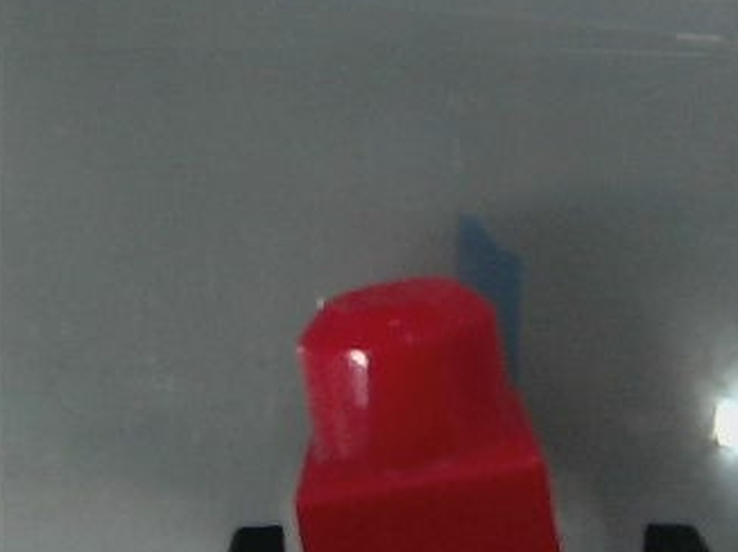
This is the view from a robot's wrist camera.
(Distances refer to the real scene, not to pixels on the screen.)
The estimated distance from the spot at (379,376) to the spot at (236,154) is 5 centimetres.
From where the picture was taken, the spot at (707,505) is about 17 centimetres away.
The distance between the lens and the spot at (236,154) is 16 centimetres.
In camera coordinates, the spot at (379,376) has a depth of 13 centimetres.
